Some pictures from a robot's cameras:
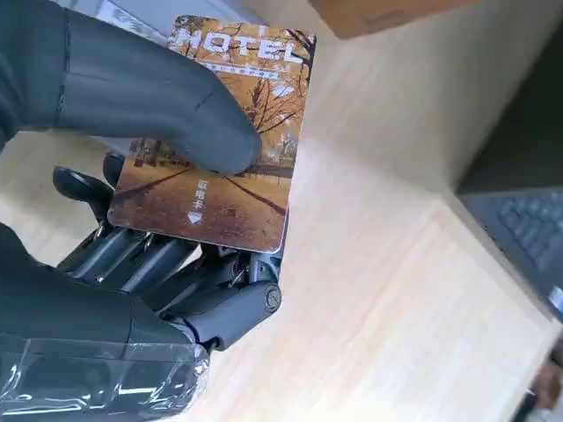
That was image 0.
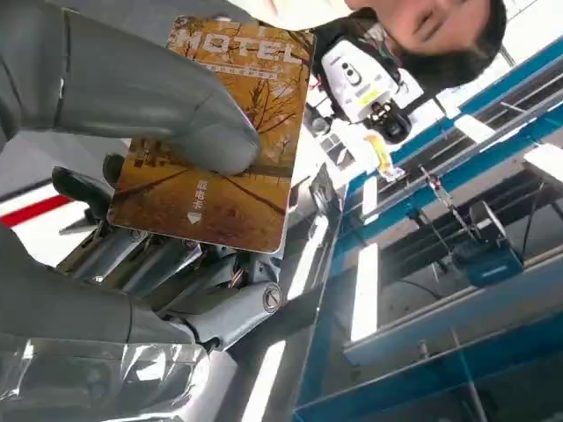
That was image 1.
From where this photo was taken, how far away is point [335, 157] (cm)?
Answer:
572.5 cm
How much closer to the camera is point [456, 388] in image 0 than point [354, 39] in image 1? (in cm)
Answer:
152.1 cm
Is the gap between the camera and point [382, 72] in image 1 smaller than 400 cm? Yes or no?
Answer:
Yes
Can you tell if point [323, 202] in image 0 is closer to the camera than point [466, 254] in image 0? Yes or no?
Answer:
Yes
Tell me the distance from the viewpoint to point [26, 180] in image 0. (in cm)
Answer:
16.3 cm
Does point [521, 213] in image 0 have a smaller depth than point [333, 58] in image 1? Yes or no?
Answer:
Yes
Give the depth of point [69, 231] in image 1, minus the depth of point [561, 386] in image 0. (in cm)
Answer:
61.9 cm
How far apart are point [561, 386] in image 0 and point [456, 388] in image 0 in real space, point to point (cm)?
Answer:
40.3 cm
